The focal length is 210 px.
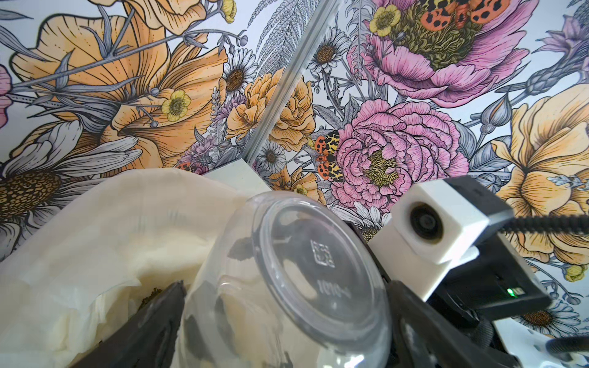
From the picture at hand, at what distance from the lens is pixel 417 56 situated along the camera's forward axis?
47.7cm

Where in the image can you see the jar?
[302,280]

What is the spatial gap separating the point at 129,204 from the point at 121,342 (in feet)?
0.64

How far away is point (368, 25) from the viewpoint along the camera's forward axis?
0.50m

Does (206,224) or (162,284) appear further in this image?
(162,284)

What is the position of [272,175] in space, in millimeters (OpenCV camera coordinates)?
(-61, -10, 801)

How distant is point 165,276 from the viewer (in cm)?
36.1

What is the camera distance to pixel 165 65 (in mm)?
326

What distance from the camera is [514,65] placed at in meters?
0.41

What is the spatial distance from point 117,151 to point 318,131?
0.50 metres

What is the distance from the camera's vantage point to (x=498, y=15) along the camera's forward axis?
15.65 inches

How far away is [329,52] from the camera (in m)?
0.57

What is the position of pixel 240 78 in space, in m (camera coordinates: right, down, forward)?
(-0.113, -0.219, 0.485)

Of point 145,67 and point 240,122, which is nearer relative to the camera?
point 145,67

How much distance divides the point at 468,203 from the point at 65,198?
20.81 inches

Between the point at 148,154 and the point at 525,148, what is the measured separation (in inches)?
31.22

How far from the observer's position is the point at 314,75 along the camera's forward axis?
1.989 ft

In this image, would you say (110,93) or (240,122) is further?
(240,122)
